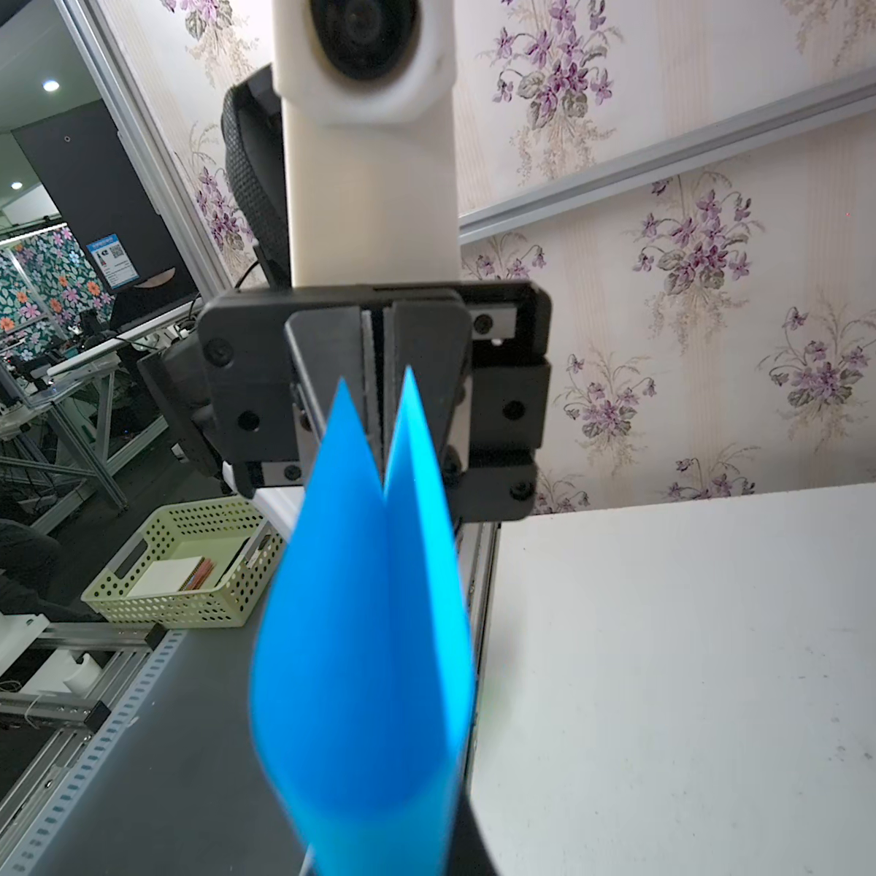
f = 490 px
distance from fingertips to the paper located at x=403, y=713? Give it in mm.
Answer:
46 millimeters
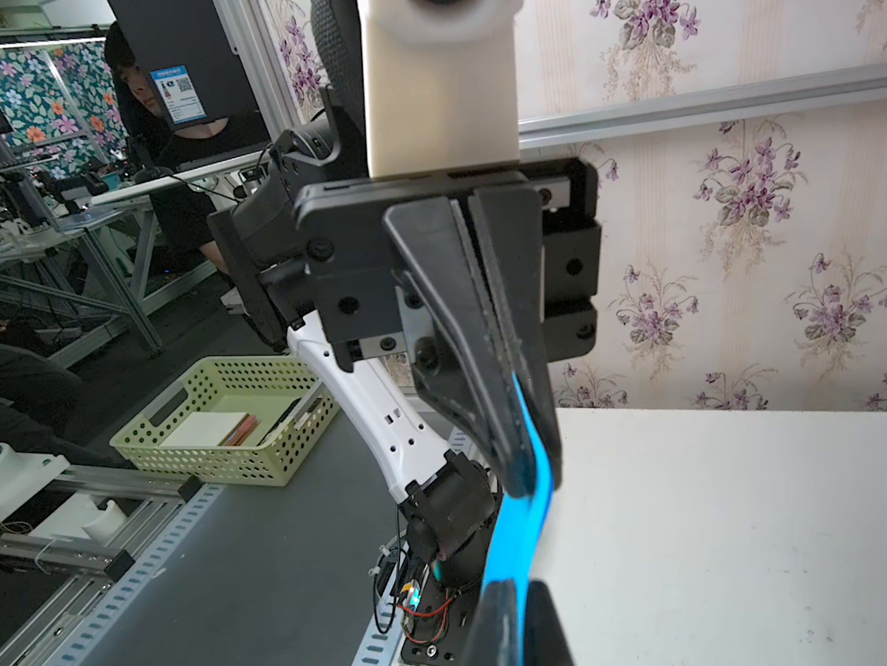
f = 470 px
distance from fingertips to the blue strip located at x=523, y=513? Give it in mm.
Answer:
17 millimeters
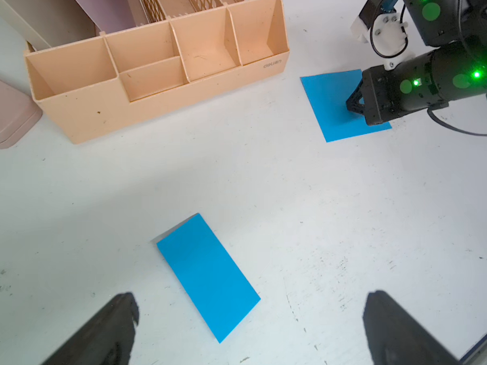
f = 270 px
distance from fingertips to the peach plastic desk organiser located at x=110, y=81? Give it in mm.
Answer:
282 millimeters
